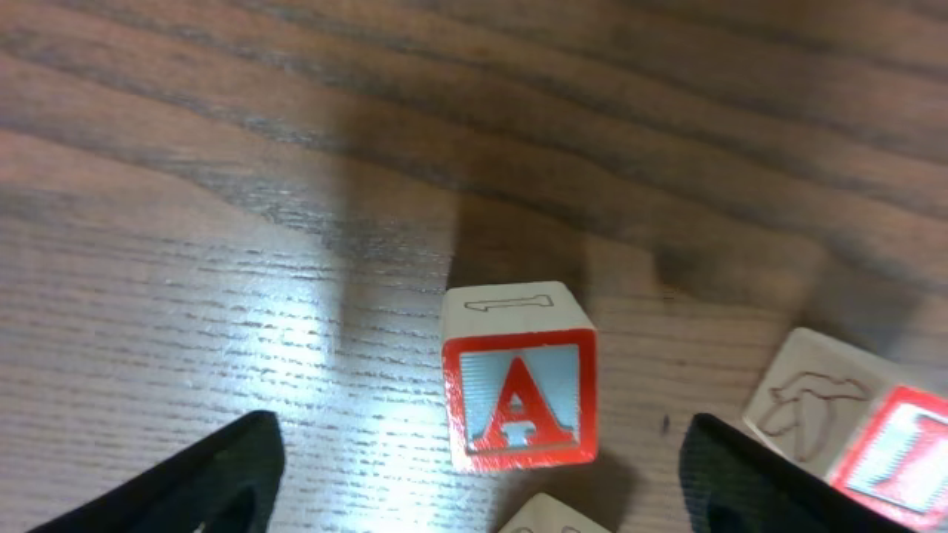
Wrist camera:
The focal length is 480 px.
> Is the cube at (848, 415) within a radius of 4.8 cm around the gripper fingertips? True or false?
False
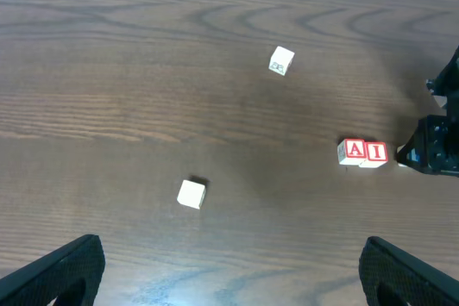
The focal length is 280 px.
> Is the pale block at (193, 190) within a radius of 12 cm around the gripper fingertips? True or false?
False
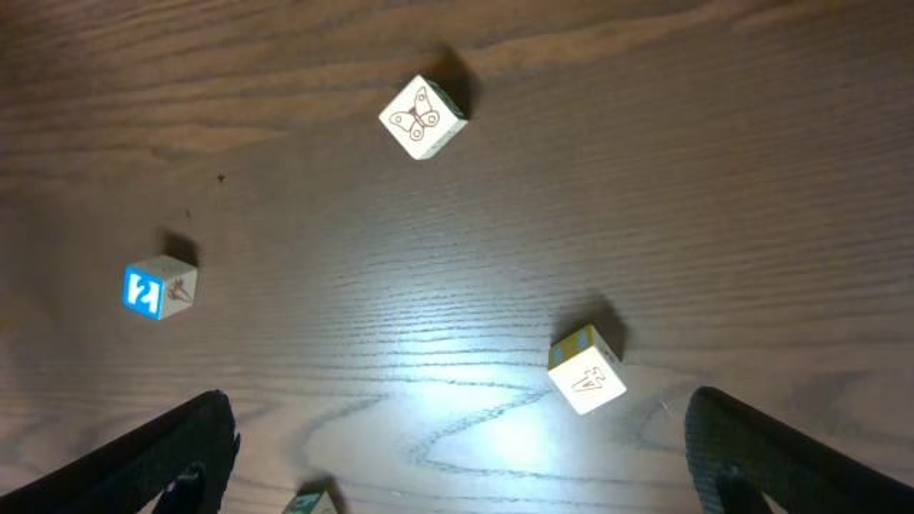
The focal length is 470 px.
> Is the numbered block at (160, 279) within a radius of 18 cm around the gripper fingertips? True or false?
False
